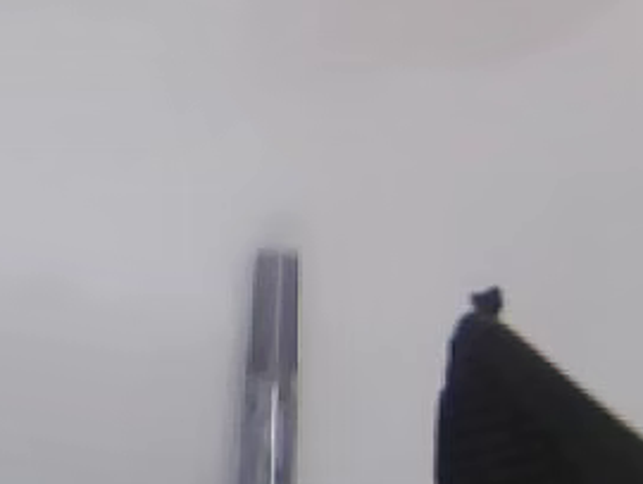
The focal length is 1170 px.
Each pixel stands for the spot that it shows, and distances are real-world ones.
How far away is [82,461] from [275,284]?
0.219ft

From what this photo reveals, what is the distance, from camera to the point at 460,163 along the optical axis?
33.0cm

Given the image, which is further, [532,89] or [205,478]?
[532,89]

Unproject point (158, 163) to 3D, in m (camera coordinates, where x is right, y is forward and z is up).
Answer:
(-0.044, 0.317, 0.021)

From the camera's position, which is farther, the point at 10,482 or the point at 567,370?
the point at 567,370

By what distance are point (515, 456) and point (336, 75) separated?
0.765 ft

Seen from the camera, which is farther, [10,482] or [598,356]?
[598,356]

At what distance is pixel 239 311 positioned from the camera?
0.315 metres

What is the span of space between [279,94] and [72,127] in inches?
2.29

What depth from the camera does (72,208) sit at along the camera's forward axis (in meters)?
0.311

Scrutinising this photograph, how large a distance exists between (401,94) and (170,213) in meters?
0.073

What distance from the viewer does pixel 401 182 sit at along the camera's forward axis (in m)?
0.327

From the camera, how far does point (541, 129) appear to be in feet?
1.099

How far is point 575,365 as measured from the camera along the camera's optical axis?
0.328 metres

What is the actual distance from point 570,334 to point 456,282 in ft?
0.105

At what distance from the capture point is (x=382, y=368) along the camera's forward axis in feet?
1.049

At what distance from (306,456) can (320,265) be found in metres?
0.049

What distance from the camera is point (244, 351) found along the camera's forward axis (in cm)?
31.4

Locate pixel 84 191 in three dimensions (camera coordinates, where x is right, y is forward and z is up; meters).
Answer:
(-0.064, 0.312, 0.013)

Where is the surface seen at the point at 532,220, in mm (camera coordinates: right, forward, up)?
(56, 331, 6)

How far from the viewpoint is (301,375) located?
12.44 inches
